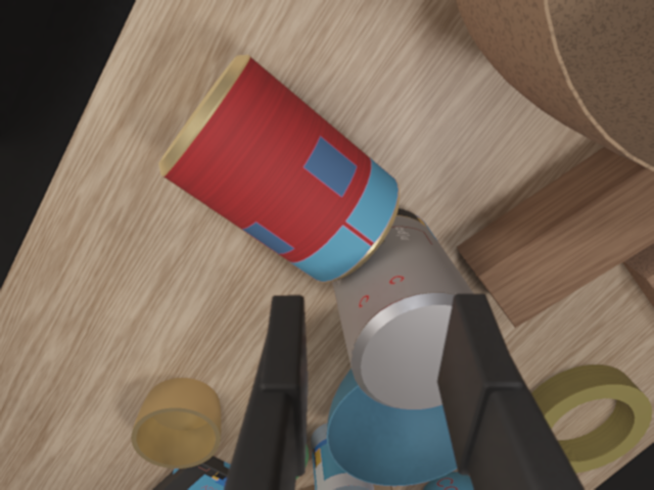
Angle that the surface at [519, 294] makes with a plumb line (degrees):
90 deg
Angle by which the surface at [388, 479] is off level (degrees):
81 deg
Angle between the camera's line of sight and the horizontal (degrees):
62 deg
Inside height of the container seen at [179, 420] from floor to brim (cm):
3.1 centimetres
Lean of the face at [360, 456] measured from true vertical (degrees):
20 deg
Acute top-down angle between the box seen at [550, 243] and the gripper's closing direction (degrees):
37 deg
